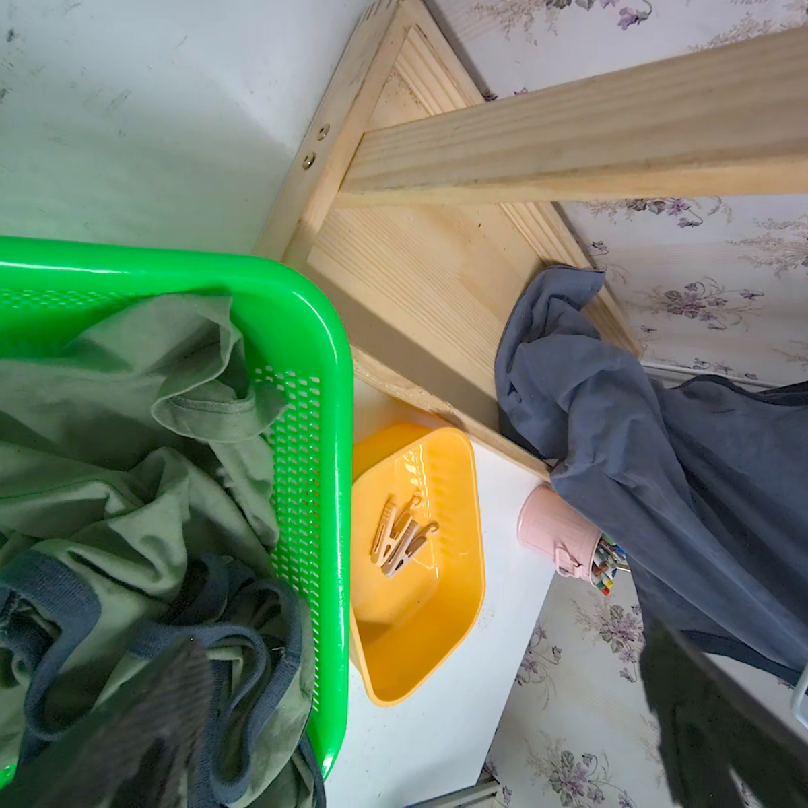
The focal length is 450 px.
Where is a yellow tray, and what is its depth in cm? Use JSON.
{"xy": [413, 618], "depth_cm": 51.1}
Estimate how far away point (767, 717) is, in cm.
6.9
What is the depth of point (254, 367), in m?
0.321
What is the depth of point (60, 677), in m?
0.252
